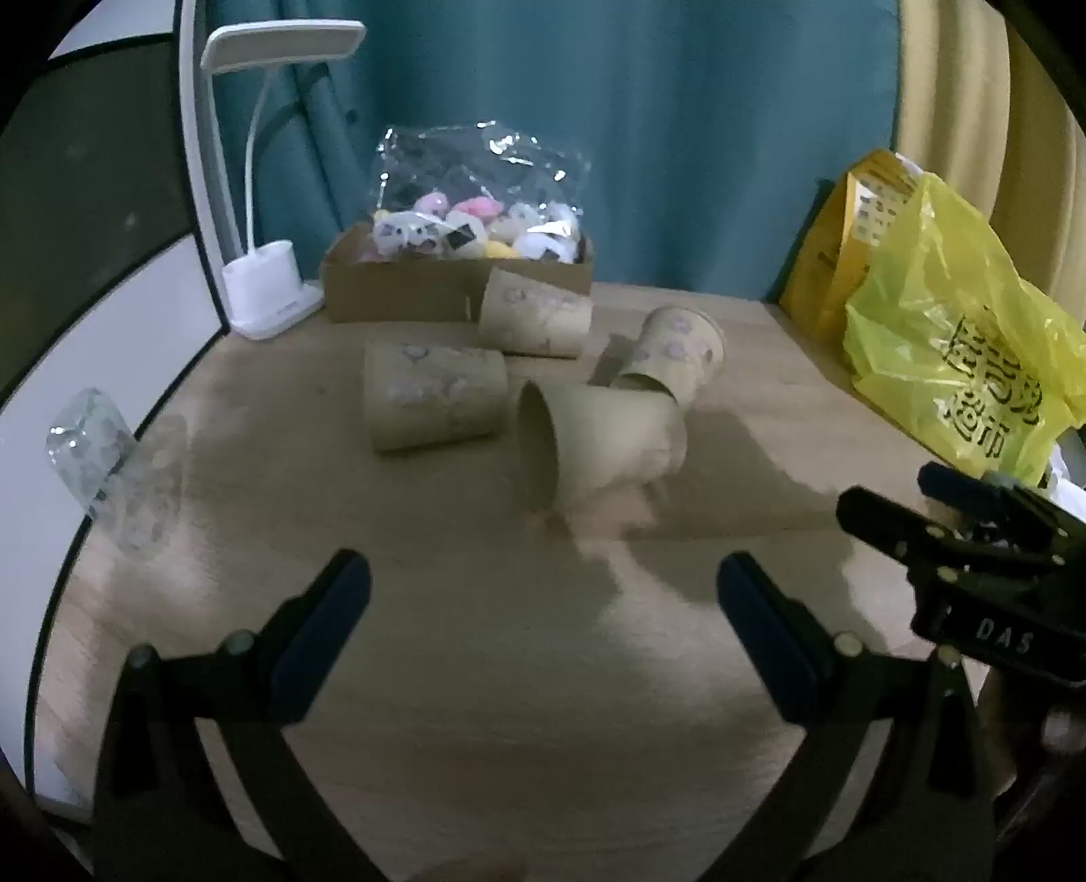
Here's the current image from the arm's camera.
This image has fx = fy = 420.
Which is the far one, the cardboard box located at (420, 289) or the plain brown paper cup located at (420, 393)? The cardboard box
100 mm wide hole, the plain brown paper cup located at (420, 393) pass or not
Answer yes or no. Yes
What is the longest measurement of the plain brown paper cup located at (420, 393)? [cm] About 8.4 cm
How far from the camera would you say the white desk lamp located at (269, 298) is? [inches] About 14.3 in
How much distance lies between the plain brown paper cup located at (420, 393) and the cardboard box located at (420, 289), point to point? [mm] About 172 mm
